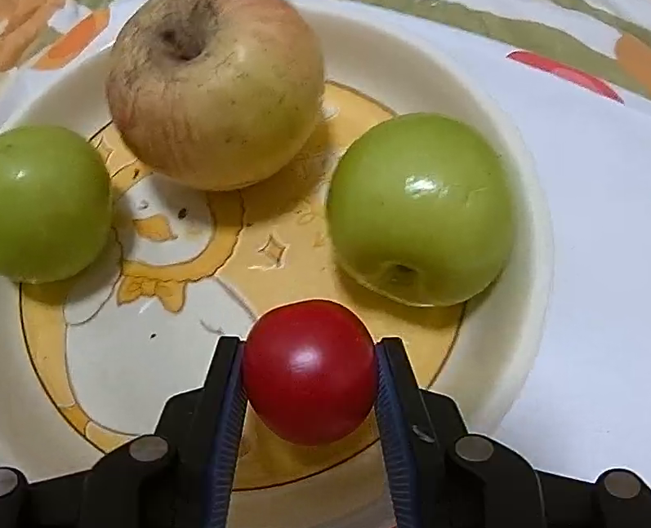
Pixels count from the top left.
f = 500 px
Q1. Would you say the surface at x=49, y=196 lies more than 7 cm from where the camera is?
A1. Yep.

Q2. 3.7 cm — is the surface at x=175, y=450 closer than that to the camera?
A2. Nope.

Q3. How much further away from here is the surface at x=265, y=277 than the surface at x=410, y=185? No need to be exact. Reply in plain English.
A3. The gap is 4 cm.

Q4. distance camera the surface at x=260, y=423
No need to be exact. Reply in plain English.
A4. That's 14 cm.

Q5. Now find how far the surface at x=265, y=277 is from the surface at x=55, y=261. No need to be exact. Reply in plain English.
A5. Approximately 7 cm.

